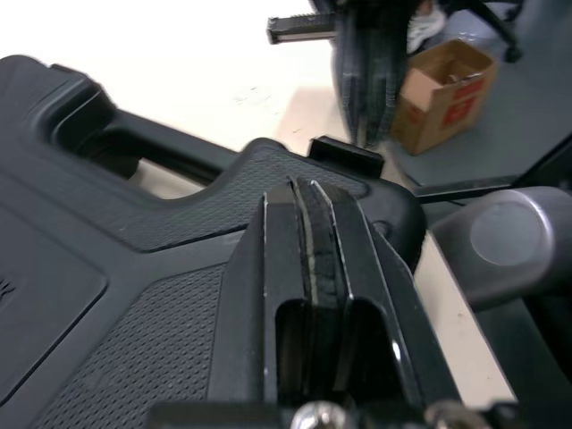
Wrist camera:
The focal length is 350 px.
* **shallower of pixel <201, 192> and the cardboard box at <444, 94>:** Pixel <201, 192>.
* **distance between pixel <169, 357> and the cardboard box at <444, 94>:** 921 mm.
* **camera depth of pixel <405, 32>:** 144 mm.
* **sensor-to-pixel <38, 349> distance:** 103 mm.
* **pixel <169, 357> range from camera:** 95 mm.
